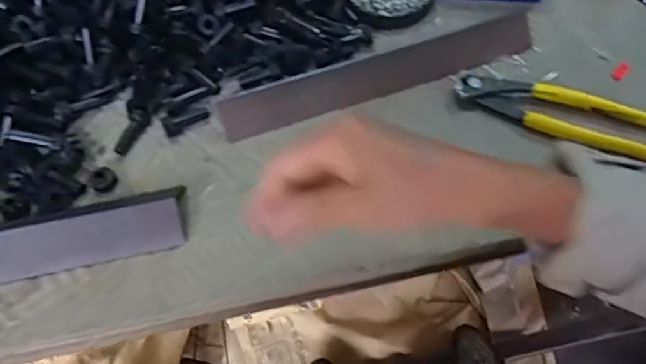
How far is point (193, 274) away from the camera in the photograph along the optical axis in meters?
0.354

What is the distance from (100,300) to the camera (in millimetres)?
351

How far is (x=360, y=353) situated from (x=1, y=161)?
75.0 centimetres

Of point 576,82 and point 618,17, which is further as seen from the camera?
point 618,17

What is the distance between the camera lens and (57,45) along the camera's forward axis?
44.7cm

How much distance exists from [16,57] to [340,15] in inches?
11.24

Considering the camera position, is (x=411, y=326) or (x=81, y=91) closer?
(x=81, y=91)

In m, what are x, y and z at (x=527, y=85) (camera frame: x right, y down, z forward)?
(0.173, -0.082, 0.412)

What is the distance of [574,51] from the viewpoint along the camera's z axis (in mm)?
448

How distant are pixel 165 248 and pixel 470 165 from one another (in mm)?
225

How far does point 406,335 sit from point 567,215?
0.822 metres

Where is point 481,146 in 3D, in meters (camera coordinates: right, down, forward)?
(0.131, -0.029, 0.405)

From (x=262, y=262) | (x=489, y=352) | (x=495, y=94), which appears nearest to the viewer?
(x=262, y=262)

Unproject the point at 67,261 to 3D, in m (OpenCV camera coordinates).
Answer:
(-0.179, 0.055, 0.365)

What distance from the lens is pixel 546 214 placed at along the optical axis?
245 mm

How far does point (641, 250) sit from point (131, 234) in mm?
318

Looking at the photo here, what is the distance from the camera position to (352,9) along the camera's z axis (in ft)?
1.584

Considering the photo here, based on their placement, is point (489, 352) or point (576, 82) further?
point (489, 352)

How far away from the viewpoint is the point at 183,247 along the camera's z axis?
365 millimetres

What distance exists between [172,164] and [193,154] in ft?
0.058

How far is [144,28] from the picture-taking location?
44.5 cm

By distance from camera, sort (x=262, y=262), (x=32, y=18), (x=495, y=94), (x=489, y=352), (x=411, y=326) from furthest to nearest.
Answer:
(x=411, y=326) > (x=489, y=352) > (x=32, y=18) > (x=495, y=94) > (x=262, y=262)

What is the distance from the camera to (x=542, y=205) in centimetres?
24.5
